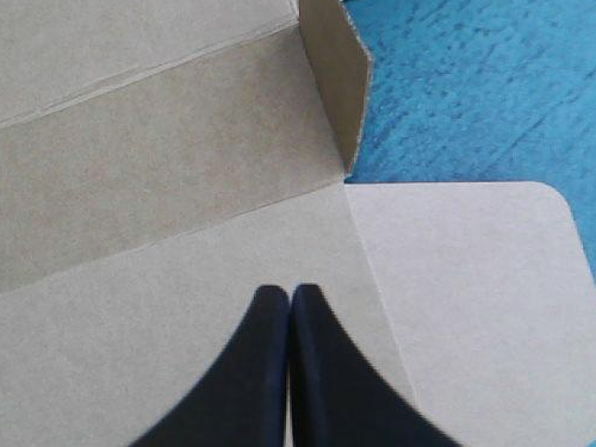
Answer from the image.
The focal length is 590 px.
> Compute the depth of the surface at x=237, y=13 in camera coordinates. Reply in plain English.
About 323 millimeters.
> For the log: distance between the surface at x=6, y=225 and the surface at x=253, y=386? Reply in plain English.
I get 299 millimeters.
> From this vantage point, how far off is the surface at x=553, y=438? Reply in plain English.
Its depth is about 303 millimeters.
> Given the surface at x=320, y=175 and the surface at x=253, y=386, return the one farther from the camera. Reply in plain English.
The surface at x=320, y=175 is further away.
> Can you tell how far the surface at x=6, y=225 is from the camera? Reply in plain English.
335 millimeters from the camera.
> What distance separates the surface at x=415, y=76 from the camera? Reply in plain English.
The surface at x=415, y=76 sits about 313 millimeters away.
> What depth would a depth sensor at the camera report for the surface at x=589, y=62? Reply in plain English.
It's about 304 millimeters away.
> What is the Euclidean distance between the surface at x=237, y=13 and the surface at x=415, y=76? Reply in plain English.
The distance is about 105 millimeters.
